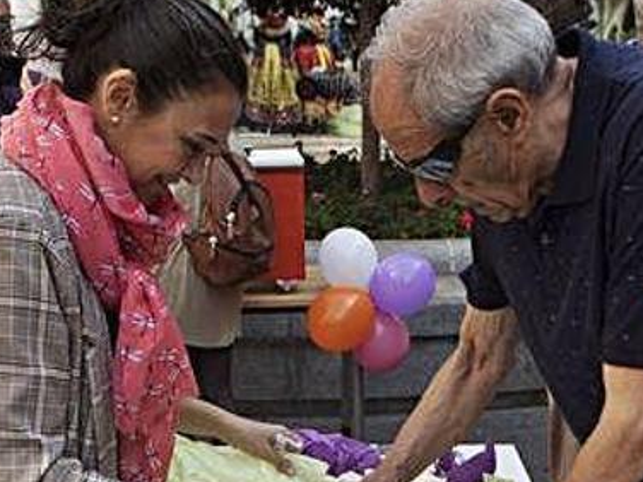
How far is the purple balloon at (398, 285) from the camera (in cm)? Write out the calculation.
Endpoints: (368, 285), (437, 285)
True size ~ 22.7 cm
Size in pixels = 437 - 368 = 69 px
Focal length ~ 1020 px
Depth = focal length * true size / size in pixels = 1020 * 22.7 / 69 = 335.6 cm
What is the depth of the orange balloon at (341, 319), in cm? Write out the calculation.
Endpoints: (306, 319), (375, 319)
True size ~ 22.3 cm
Size in pixels = 375 - 306 = 69 px
Depth = focal length * true size / size in pixels = 1020 * 22.3 / 69 = 329.7 cm
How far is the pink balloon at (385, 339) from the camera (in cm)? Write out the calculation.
Endpoints: (400, 318), (367, 371)
True size ~ 21.0 cm
Size in pixels = sqrt((400 - 367)**2 + (371 - 318)**2) = 62 px
Depth = focal length * true size / size in pixels = 1020 * 21.0 / 62 = 345.5 cm
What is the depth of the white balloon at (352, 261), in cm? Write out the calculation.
Endpoints: (348, 226), (348, 287)
True size ~ 20.2 cm
Size in pixels = 287 - 226 = 61 px
Depth = focal length * true size / size in pixels = 1020 * 20.2 / 61 = 337.8 cm
